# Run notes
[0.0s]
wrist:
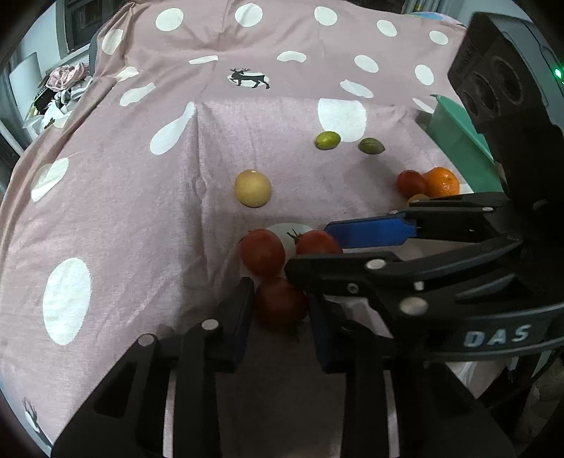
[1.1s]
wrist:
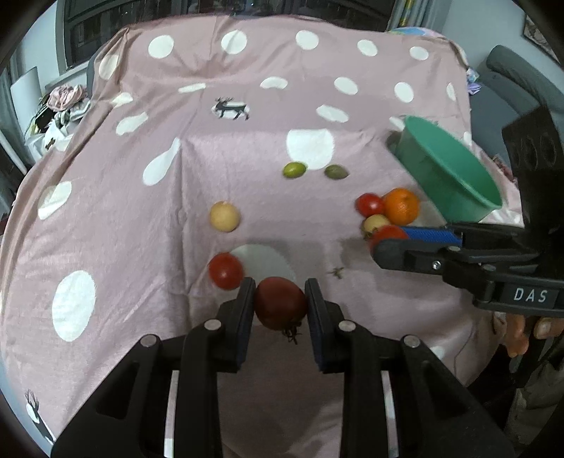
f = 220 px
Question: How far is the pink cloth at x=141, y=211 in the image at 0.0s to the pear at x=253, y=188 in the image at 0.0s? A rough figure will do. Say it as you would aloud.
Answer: Nine centimetres.

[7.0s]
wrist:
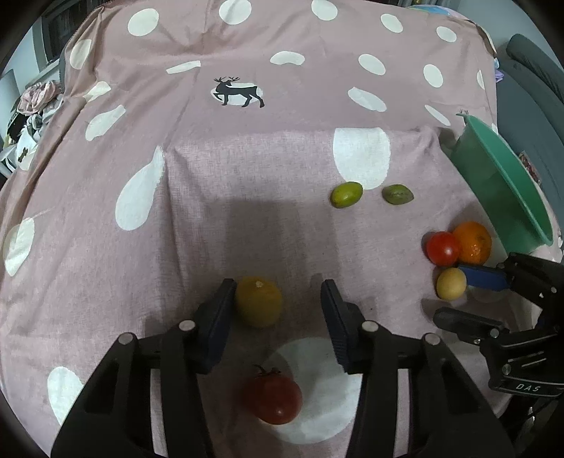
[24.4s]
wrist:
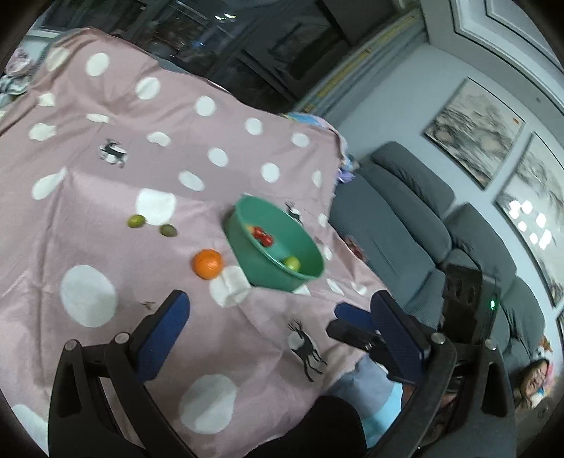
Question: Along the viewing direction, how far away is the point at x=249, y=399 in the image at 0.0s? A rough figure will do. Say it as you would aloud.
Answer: Nine centimetres.

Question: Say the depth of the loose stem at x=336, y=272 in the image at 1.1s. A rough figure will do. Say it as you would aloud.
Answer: Nineteen centimetres.

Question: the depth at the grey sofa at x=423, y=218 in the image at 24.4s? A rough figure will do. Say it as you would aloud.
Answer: Ninety-seven centimetres.

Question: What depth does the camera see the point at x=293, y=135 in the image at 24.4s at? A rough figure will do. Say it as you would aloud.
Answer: Eighty centimetres.

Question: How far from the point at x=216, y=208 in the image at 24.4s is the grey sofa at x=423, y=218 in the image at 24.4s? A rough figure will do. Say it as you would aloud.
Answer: One hundred five centimetres.

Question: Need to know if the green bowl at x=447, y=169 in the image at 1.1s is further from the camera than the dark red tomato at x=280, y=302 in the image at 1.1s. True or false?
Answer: True.

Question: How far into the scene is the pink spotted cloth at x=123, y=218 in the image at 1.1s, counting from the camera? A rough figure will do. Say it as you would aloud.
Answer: Eighteen centimetres.

